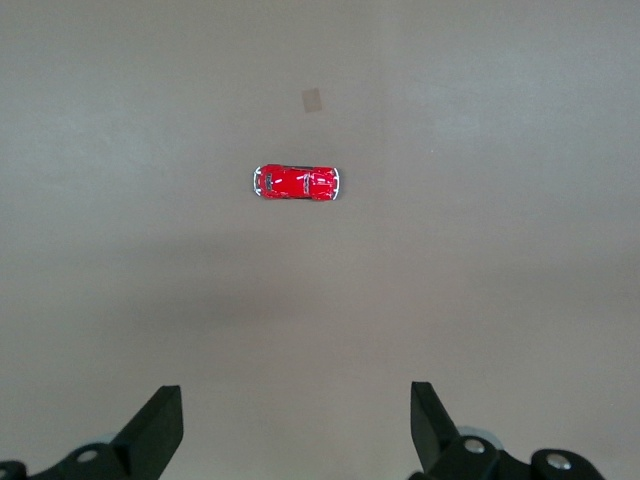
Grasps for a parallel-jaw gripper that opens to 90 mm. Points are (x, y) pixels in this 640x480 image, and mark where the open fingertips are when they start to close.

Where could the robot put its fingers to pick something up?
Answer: [[297, 205], [298, 159]]

